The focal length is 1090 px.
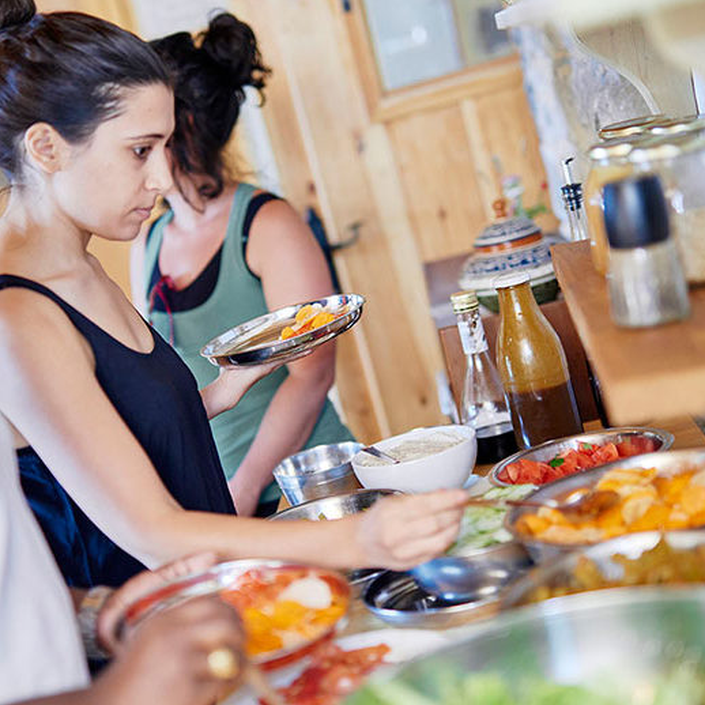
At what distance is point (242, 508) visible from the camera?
251 cm

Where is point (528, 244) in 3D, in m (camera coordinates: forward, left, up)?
(2.25, -0.36, 0.22)

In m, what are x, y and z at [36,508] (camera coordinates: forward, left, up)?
(1.59, 0.46, -0.23)

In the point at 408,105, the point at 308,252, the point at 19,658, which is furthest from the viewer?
the point at 408,105

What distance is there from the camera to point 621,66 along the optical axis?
159 cm

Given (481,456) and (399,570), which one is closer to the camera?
(399,570)

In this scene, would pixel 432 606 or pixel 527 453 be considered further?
pixel 527 453

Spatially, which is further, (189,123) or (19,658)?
(189,123)

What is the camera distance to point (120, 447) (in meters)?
1.40

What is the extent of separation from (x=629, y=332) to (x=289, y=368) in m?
1.66

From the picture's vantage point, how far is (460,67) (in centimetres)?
369

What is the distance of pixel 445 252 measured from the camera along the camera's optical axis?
12.6 feet

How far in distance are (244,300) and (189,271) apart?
0.54ft

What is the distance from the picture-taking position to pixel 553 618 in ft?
3.08

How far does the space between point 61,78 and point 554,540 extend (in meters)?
1.00

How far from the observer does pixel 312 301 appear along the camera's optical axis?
228 cm

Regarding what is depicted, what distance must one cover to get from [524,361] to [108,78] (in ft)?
2.63

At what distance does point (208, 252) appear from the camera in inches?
102

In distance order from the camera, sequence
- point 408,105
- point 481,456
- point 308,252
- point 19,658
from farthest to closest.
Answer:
point 408,105 → point 308,252 → point 481,456 → point 19,658

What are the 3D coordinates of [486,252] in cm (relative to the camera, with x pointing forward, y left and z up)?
(229, -28, 21)

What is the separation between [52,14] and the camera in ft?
5.50

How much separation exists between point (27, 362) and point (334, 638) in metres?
0.53

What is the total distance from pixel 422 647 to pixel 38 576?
0.41 metres
